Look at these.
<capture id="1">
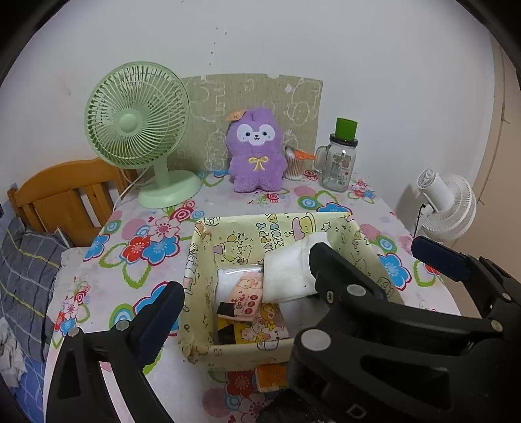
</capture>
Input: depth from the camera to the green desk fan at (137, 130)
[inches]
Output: Roughly 10 inches
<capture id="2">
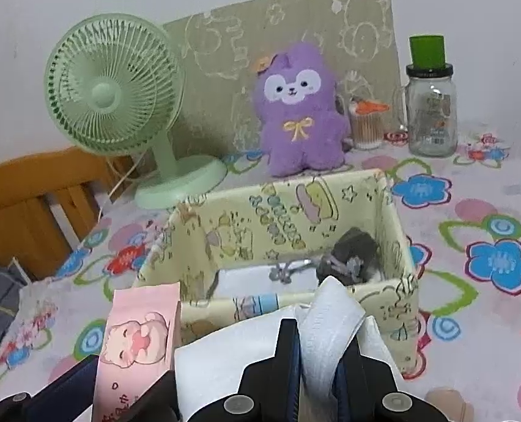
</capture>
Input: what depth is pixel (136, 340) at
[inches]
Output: Roughly 6 inches
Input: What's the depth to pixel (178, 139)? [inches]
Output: Roughly 29 inches
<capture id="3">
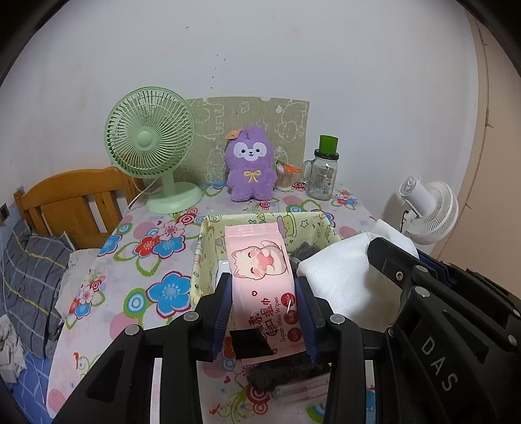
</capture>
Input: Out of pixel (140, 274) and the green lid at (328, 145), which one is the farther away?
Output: The green lid at (328, 145)
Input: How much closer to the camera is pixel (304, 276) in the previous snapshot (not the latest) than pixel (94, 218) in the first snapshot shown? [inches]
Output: 9 inches
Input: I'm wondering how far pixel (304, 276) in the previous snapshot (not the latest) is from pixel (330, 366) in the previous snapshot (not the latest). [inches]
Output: Roughly 10 inches
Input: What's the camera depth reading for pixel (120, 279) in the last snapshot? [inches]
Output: Roughly 12 inches
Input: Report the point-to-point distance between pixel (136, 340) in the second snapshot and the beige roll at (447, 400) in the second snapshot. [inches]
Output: Roughly 8 inches
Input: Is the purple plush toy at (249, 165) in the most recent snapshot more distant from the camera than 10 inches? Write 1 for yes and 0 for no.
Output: 1
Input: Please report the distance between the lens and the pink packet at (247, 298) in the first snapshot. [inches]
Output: Roughly 8 inches
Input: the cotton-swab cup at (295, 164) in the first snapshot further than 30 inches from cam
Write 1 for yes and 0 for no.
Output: 0
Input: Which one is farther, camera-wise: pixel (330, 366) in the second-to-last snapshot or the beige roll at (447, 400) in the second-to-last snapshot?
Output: The beige roll at (447, 400) in the second-to-last snapshot
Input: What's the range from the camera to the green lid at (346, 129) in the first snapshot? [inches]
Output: Roughly 16 inches
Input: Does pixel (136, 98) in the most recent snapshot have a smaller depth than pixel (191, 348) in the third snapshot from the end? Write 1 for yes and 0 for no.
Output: 0
